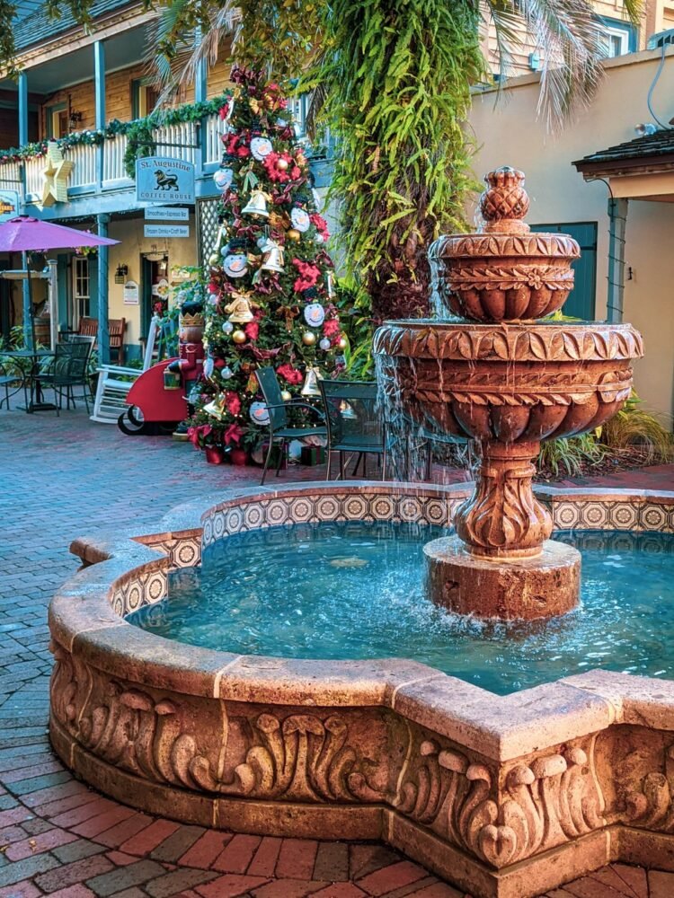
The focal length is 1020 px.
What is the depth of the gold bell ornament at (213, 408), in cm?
1058.6
